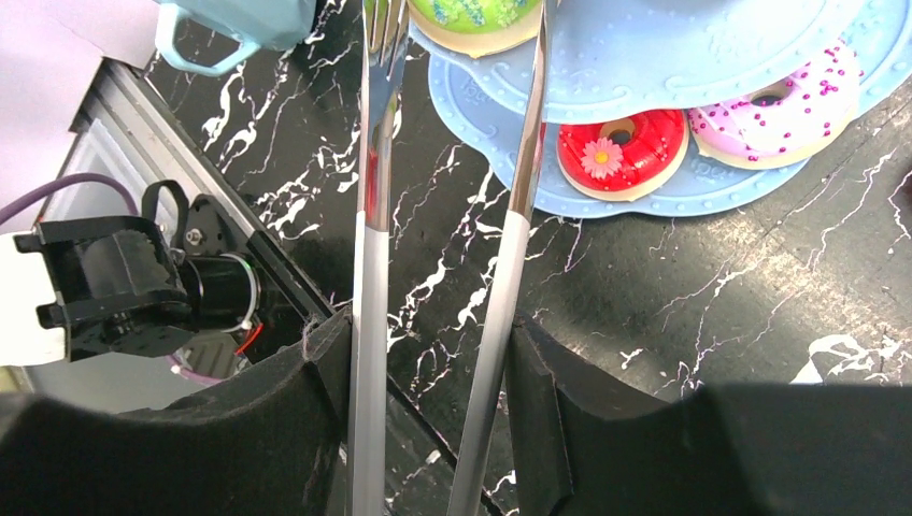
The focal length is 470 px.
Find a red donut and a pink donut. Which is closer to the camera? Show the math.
Red donut: at (622, 155), depth ≈ 23.4 cm
Pink donut: at (765, 129), depth ≈ 20.8 cm
Comparison: 20.8 < 23.4
Closer: pink donut
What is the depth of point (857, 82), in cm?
20.1
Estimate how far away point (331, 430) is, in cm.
10.7
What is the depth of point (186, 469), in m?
0.052
